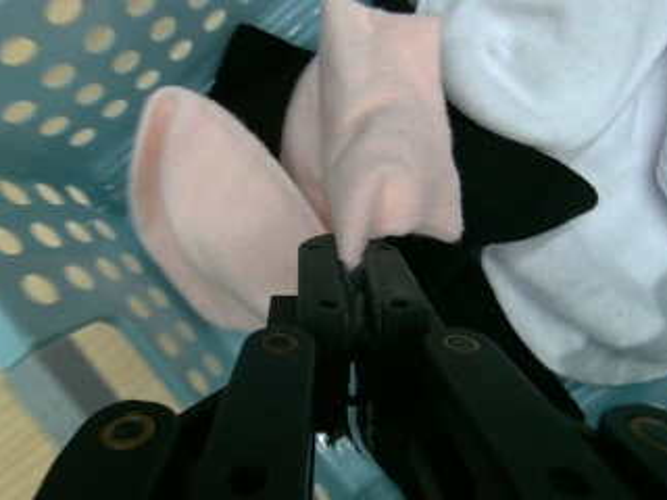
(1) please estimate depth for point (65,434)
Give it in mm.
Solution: The camera is 95 mm from point (65,434).
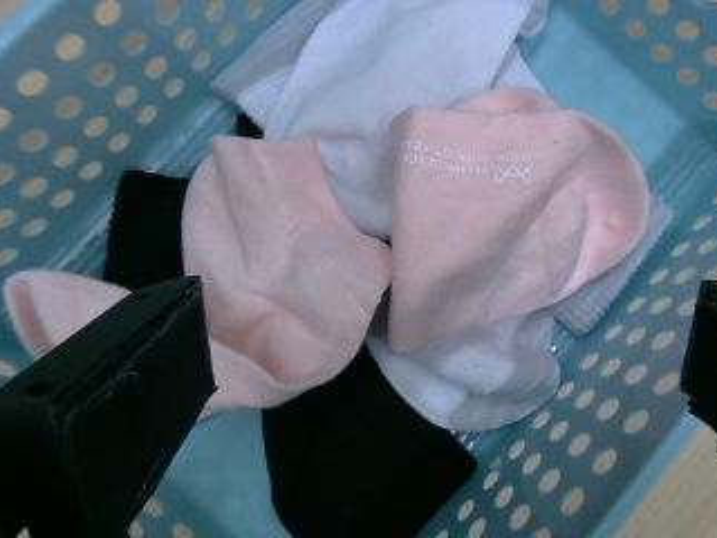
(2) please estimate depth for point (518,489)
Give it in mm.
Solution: The camera is 164 mm from point (518,489).
